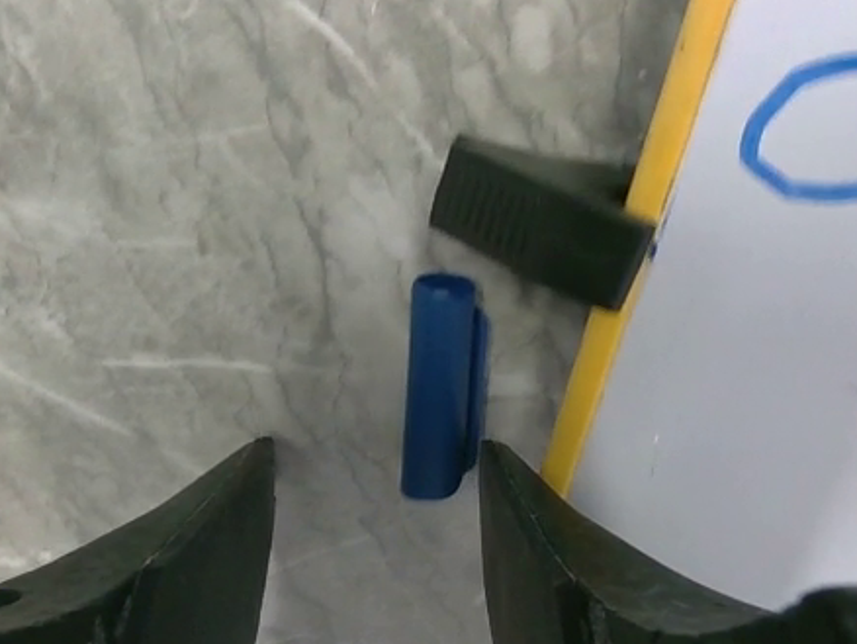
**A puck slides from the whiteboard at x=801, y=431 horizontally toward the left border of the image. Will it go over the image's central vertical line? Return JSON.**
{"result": "yes"}

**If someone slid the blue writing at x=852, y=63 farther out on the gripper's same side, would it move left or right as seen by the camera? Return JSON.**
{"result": "right"}

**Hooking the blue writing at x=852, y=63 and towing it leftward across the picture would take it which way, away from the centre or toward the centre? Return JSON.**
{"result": "toward the centre"}

